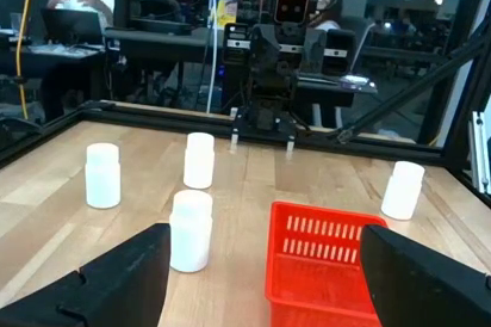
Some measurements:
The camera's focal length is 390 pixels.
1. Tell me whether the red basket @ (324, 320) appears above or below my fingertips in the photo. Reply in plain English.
In the photo, the red basket @ (324, 320) is below the fingertips.
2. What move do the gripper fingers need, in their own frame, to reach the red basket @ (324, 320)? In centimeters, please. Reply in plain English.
To get to the red basket @ (324, 320): 6 cm to the right, 14 cm down and 13 cm forward.
